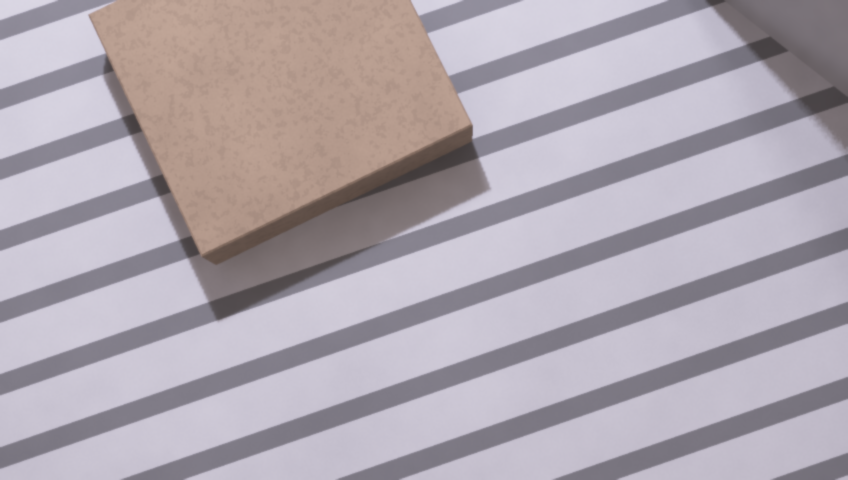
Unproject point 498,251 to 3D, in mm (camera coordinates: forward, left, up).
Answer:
(632, -32, -5)

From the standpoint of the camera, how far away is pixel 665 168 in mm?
635

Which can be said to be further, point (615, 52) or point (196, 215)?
point (615, 52)

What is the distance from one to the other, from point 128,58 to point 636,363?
0.249 m

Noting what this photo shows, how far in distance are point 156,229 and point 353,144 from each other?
3.96 inches

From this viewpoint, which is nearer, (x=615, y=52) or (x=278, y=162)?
(x=278, y=162)

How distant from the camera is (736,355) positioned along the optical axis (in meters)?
0.625

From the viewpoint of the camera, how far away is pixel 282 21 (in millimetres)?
608

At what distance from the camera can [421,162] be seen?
62.9cm

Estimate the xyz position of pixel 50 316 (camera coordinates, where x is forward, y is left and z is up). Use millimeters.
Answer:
(634, 161, -33)

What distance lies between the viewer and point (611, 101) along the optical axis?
0.638 meters

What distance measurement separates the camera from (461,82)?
0.641 m

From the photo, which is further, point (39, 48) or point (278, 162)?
point (39, 48)

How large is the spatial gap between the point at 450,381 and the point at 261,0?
17.9cm

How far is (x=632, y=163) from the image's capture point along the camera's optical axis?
2.084 ft

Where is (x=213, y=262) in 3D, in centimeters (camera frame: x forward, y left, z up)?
(62.4, 9.0, -1.0)

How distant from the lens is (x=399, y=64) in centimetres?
60.4

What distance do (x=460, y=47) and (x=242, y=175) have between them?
0.115 m

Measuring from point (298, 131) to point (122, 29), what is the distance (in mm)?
85

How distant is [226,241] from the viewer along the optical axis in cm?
59.8
